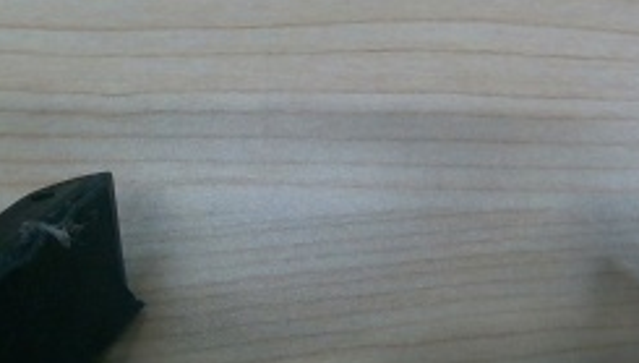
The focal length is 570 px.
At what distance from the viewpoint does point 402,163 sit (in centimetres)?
10.7

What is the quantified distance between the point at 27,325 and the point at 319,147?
59 millimetres

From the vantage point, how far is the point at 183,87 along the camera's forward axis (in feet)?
0.382

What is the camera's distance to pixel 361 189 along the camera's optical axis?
10.6 centimetres

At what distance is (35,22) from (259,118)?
56 mm

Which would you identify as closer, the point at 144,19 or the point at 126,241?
the point at 126,241

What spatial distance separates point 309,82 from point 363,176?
24mm

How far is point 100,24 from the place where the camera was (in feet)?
0.407

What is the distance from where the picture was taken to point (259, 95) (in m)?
0.115

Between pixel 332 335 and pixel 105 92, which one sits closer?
pixel 332 335

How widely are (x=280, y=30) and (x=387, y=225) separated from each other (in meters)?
0.049

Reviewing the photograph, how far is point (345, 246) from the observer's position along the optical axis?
0.101 m

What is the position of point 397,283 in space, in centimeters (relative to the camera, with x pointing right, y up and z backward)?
(1.4, -1.8, -9.8)

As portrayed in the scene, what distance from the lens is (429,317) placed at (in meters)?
0.095

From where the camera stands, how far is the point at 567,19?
121 millimetres

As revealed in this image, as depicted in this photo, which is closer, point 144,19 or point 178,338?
point 178,338

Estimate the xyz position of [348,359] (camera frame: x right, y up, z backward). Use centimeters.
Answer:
(0.5, -2.9, -9.3)

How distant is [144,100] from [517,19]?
3.17 inches

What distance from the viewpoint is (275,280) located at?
0.099 metres

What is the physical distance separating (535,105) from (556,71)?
1.0cm

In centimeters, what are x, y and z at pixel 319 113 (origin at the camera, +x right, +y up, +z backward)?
(0.0, 1.3, -11.3)
